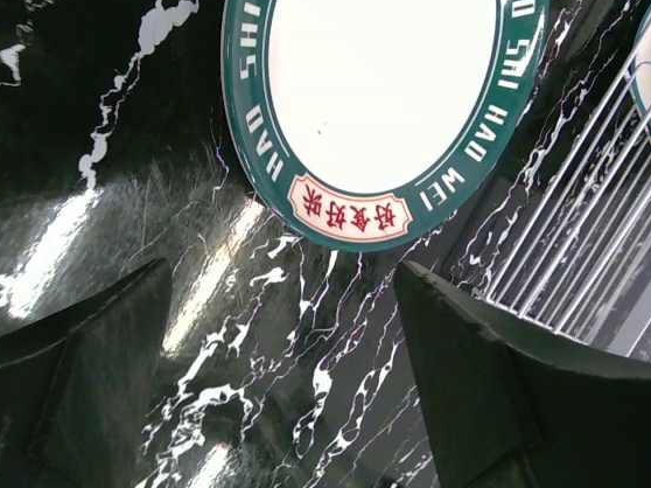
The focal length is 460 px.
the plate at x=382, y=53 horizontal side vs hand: Right.
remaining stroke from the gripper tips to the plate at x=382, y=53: 12.3 centimeters.
